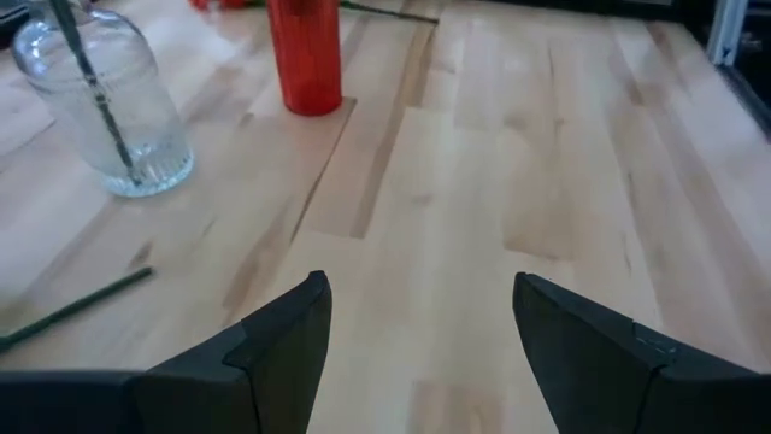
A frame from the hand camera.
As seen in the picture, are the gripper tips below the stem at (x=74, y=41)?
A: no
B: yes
B
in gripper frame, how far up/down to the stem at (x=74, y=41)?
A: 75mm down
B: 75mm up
B
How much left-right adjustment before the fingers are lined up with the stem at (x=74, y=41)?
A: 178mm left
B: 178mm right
A
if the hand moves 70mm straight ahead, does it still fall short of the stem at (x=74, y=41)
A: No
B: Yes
B
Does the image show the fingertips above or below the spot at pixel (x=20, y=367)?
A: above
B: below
A
